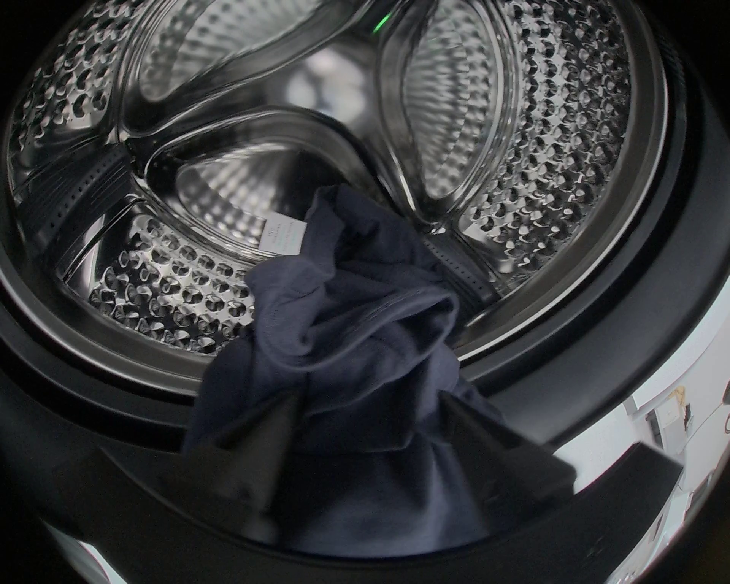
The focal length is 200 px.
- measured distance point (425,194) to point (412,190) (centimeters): 2.2
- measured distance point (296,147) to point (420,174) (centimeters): 16.6
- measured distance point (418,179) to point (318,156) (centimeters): 13.8
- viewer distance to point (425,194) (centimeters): 26.7
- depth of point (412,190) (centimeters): 25.9
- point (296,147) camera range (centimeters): 18.7
